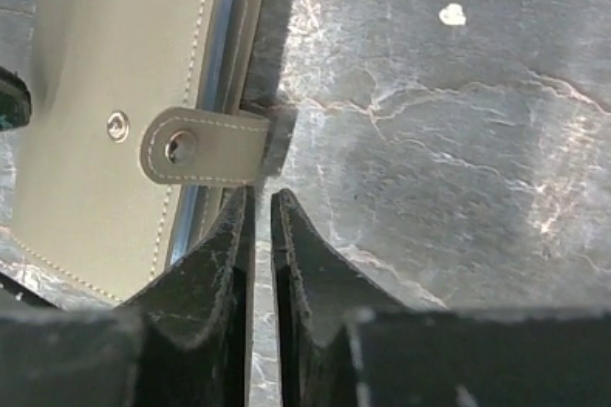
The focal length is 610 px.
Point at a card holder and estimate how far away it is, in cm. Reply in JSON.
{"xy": [126, 13], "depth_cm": 17.3}
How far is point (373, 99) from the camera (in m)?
0.18
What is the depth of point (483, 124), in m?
0.17
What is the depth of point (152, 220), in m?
0.17
